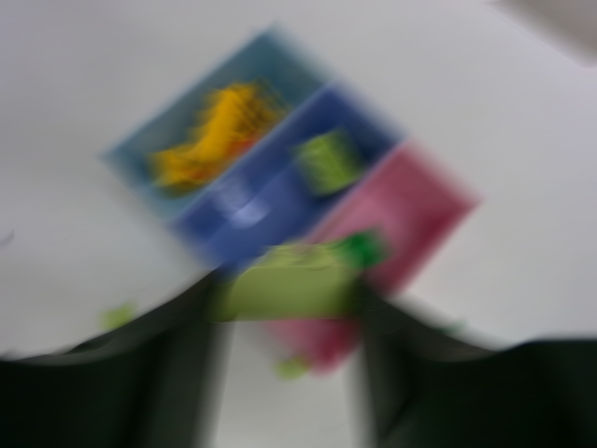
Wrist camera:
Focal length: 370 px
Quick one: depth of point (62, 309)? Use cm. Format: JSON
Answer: {"result_cm": 30.6}
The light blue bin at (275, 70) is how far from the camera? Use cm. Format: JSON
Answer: {"result_cm": 33.3}
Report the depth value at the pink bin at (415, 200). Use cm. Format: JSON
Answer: {"result_cm": 32.0}
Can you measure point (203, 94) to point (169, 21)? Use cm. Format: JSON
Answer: {"result_cm": 14.9}
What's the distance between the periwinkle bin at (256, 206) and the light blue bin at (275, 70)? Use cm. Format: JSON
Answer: {"result_cm": 12.5}
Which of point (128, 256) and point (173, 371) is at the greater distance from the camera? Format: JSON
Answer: {"result": "point (128, 256)"}
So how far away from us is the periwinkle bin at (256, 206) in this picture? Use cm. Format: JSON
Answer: {"result_cm": 33.4}
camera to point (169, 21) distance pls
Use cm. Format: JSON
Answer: {"result_cm": 38.8}
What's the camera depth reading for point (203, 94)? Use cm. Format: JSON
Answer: {"result_cm": 30.4}
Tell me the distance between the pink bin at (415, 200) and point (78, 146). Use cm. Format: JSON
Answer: {"result_cm": 31.5}
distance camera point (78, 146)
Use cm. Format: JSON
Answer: {"result_cm": 34.6}
